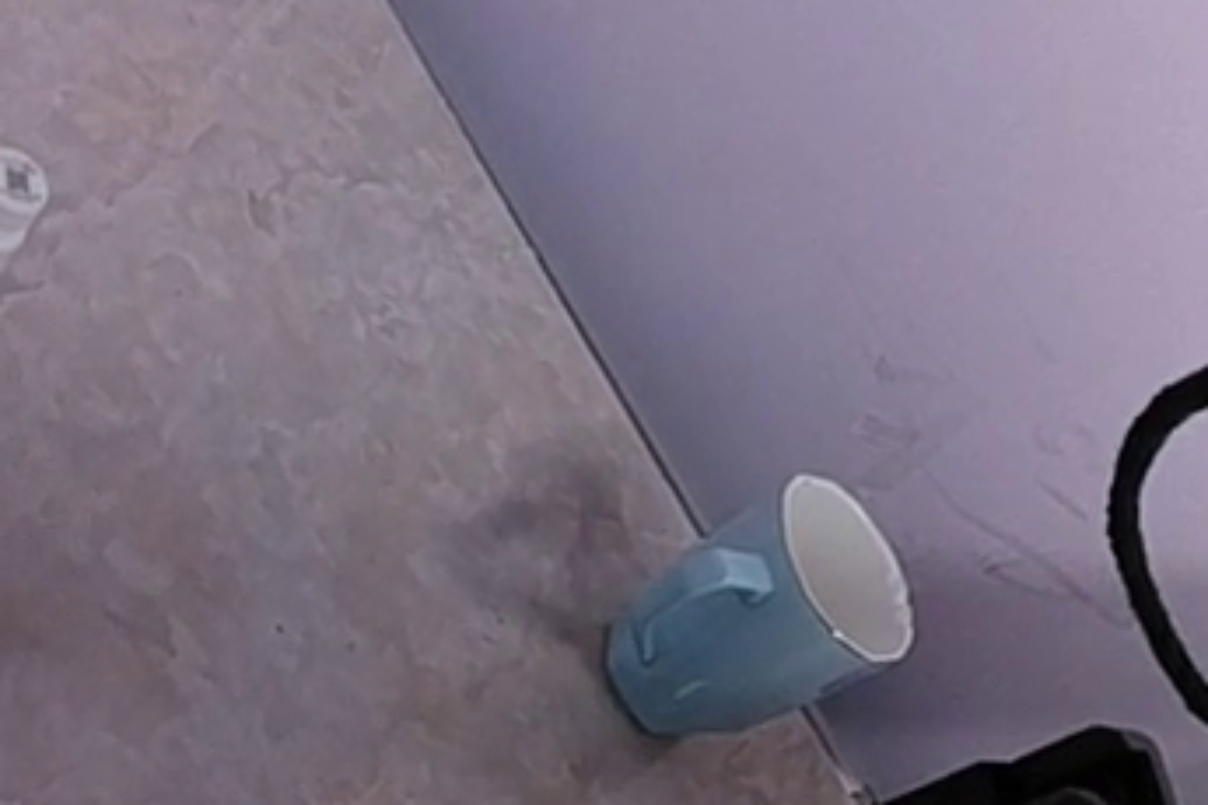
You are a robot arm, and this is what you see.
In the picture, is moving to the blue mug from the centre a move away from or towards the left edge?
away from
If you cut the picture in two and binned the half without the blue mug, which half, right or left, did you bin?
left
